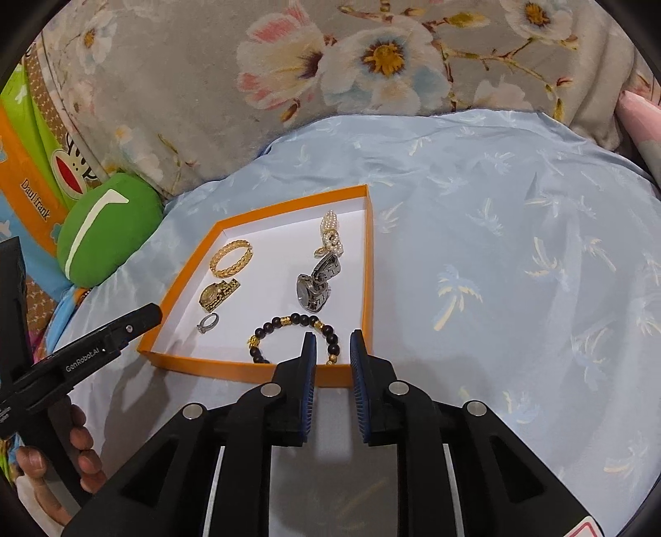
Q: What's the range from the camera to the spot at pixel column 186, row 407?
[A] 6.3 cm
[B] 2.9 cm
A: A
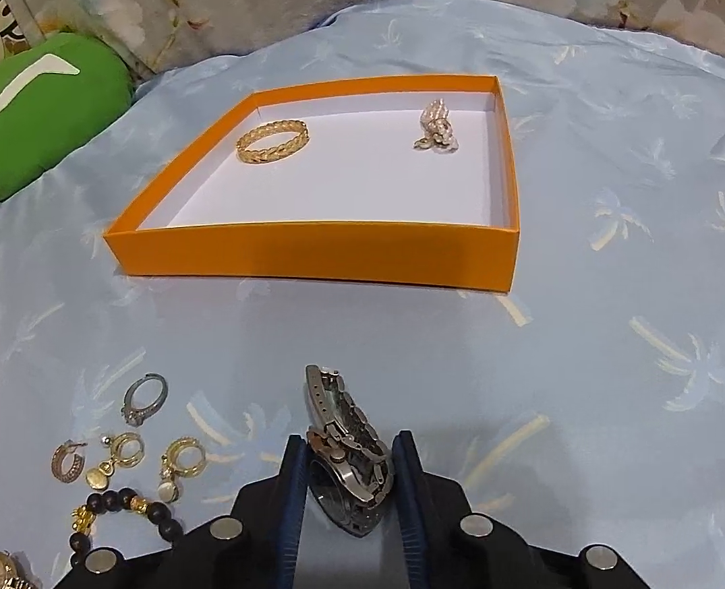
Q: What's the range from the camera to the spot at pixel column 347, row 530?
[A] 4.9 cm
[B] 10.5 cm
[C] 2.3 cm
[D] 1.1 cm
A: B
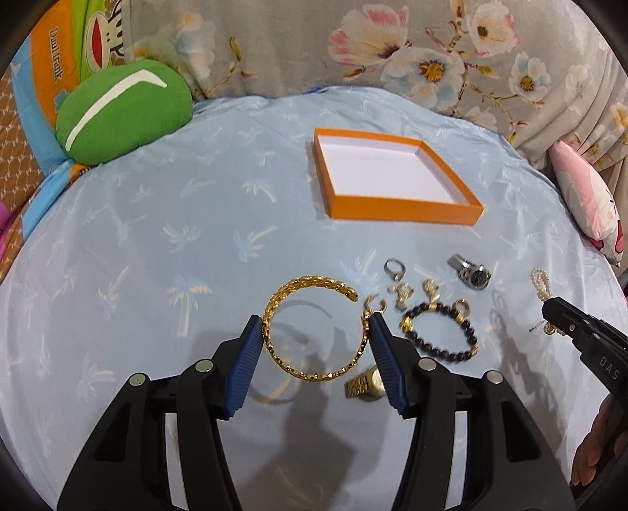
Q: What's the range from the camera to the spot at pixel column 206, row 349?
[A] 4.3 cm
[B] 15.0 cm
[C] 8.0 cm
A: B
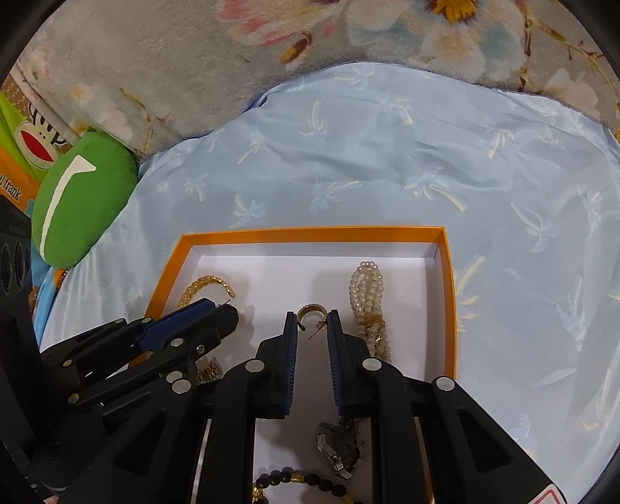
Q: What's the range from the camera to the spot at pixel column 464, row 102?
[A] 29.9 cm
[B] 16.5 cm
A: B
